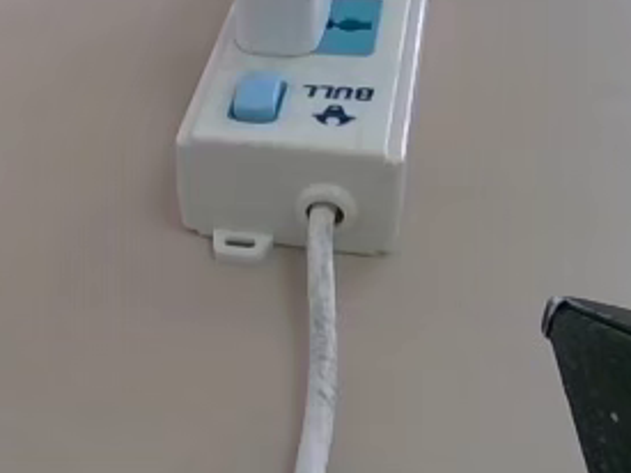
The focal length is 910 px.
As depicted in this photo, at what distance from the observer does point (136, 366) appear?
217 millimetres

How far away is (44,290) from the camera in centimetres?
23.4

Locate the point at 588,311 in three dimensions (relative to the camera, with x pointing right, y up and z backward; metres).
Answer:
(0.028, -0.008, -0.100)

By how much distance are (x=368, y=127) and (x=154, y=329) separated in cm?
7.3

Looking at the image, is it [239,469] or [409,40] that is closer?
[239,469]

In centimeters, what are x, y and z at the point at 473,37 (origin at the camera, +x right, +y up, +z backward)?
(5.3, 6.8, -32.4)

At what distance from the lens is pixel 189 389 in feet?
0.695

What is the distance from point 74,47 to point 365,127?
0.141 metres

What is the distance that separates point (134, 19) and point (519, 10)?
0.455 ft

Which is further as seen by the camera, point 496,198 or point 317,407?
point 496,198

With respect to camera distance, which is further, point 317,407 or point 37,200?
point 37,200

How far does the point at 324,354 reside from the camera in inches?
8.33

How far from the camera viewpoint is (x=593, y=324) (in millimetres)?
99

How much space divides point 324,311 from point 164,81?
4.83 inches

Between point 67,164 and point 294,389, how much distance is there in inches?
4.31

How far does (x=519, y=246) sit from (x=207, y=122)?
89 mm

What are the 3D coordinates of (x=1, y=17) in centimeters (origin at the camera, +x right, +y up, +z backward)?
(-12.1, 8.6, -33.8)

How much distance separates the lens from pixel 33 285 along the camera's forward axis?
0.235 meters

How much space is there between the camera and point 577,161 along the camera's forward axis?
0.277 metres

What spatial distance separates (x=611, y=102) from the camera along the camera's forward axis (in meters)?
0.299

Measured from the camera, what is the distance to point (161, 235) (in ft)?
0.821
